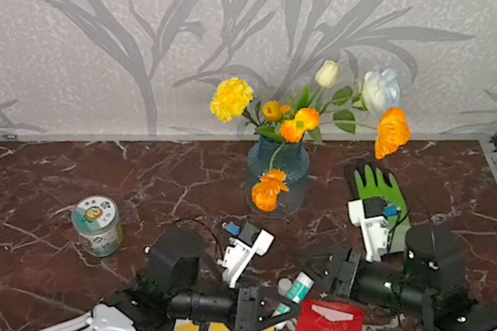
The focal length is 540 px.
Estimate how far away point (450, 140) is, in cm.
122.8
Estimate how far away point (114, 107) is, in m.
1.209
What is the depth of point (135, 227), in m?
1.083
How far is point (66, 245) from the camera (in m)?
1.055
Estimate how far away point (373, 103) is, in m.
0.835
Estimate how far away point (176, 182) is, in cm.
115.8
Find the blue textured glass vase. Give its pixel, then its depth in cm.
(291, 158), 101.4 cm
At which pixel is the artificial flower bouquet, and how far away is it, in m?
(377, 103), 0.832 m
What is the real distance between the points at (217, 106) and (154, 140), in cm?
38.6
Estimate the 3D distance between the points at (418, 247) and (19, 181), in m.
0.844
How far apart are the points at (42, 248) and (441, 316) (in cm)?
73.2
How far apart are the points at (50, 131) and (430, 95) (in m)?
0.861
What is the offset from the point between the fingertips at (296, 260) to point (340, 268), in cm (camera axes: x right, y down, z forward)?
4.5, -0.1, -8.5
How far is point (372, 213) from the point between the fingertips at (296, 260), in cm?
12.7
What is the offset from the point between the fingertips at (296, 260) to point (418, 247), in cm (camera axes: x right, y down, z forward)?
12.0, -3.6, -15.4
